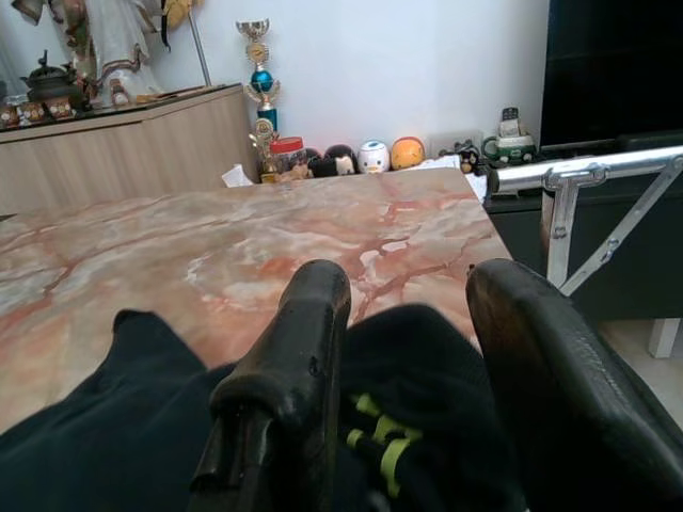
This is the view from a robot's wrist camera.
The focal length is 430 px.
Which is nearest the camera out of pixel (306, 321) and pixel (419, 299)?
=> Looks like pixel (306, 321).
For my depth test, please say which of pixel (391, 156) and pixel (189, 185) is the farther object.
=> Pixel (391, 156) is the more distant one.
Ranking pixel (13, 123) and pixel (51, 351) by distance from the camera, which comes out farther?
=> Pixel (13, 123) is deeper.
